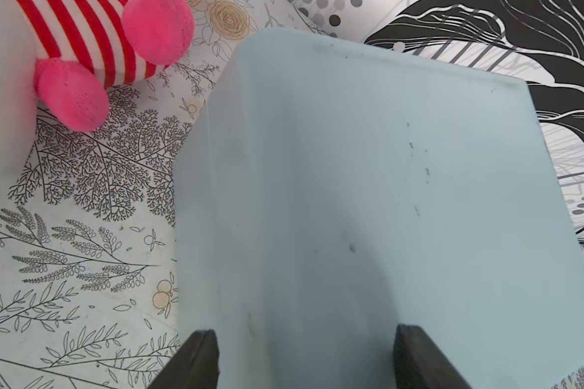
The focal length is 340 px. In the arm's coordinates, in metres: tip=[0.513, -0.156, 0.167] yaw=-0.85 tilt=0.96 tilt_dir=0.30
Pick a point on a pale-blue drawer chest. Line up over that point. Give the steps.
Pale-blue drawer chest: pixel (359, 188)
Spot straight below the gripper: (301, 341)
Error right in the image ~ 0.016 m
Error up in the image ~ 0.041 m
Image right, in the arm's axes = (cos(yaw), sin(yaw)) = (cos(-0.85), sin(-0.85)) = (0.660, -0.751)
Image up, in the arm's axes = (-sin(yaw), cos(yaw)) = (0.751, 0.660)
Move = error right * image right + error up * image up = 0.016 * (0.660, -0.751) + 0.041 * (0.751, 0.660) = (0.041, 0.015) m
Goal = tip + move = (0.513, -0.156) + (0.041, 0.015) = (0.554, -0.141) m
Distance to move = sqrt(0.041**2 + 0.015**2) = 0.044 m
Lined up before moving (within 0.02 m)? 0.044 >= 0.02, so no
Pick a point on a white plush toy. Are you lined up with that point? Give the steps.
White plush toy: pixel (66, 17)
Spot straight below the gripper: (301, 341)
Error right in the image ~ -0.090 m
Error up in the image ~ 0.138 m
Image right, in the arm's axes = (cos(yaw), sin(yaw)) = (cos(-0.85), sin(-0.85)) = (0.660, -0.751)
Image up, in the arm's axes = (-sin(yaw), cos(yaw)) = (0.751, 0.660)
Move = error right * image right + error up * image up = -0.090 * (0.660, -0.751) + 0.138 * (0.751, 0.660) = (0.044, 0.159) m
Goal = tip + move = (0.513, -0.156) + (0.044, 0.159) = (0.557, 0.003) m
Distance to move = sqrt(0.044**2 + 0.159**2) = 0.165 m
Lined up (within 0.02 m)? 0.165 >= 0.02, so no
